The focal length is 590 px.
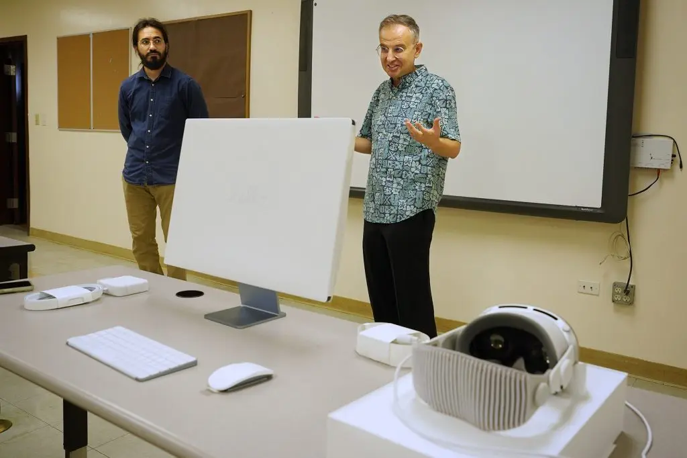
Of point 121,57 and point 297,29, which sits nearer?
point 297,29

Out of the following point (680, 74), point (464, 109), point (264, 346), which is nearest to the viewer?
point (264, 346)

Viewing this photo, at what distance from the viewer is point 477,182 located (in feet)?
9.94

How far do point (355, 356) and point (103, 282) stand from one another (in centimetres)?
77

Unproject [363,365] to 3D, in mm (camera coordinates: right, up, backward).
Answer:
(37, -252, -1094)

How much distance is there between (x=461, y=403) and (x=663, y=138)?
2.31m

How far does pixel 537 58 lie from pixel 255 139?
75.8 inches

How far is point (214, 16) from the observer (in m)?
4.14

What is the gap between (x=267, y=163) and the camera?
1.28m

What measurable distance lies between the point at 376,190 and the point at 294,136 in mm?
1040

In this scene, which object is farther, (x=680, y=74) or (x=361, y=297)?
(x=361, y=297)

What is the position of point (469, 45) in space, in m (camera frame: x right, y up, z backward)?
(0.63, 0.92, -2.96)

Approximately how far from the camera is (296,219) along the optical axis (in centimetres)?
121

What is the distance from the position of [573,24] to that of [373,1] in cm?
112

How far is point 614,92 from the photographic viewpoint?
8.41 ft

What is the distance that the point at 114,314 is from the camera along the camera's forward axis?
53.5 inches

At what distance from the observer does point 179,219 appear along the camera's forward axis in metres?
1.45

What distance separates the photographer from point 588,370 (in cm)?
87

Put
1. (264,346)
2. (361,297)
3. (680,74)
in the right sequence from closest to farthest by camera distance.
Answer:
1. (264,346)
2. (680,74)
3. (361,297)

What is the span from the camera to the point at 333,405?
0.92 m

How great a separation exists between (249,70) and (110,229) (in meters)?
2.06

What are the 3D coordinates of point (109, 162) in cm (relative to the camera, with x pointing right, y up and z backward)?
(-200, 57, -507)

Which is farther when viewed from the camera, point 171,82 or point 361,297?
point 361,297
